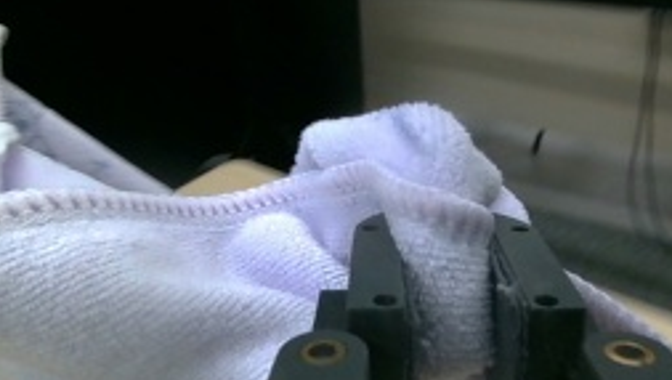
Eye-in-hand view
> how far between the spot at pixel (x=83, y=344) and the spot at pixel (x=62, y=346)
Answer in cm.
I get 0.4 centimeters.
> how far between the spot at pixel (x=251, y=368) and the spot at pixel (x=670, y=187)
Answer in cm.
I get 183.3 centimeters.
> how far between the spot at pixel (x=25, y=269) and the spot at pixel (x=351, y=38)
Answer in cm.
I get 129.5 centimeters.
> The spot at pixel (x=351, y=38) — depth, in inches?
53.2 inches, roughly.
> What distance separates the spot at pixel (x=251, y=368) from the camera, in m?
The spot at pixel (x=251, y=368) sits about 0.114 meters away.
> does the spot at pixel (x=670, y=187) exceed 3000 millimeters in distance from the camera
no
